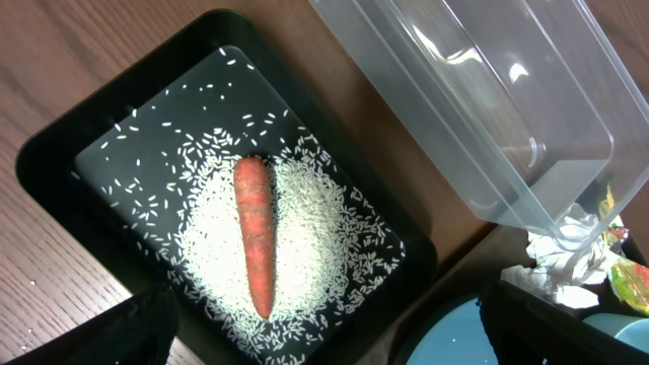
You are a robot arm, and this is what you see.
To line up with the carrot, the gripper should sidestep left.
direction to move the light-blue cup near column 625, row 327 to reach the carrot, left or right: left
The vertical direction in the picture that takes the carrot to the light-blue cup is down.
